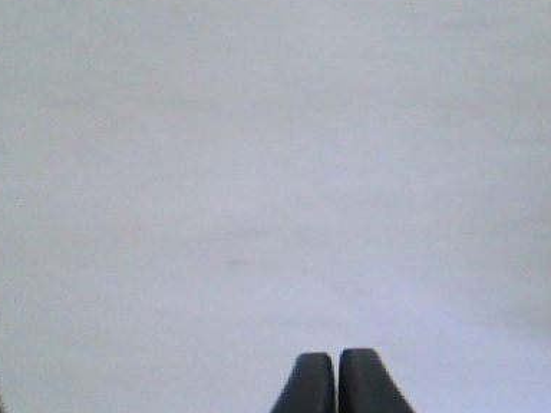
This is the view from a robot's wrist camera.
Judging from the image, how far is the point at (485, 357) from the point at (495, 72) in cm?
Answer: 37.7cm
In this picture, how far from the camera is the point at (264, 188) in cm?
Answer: 90.9cm
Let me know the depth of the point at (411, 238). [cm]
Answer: 88.2cm
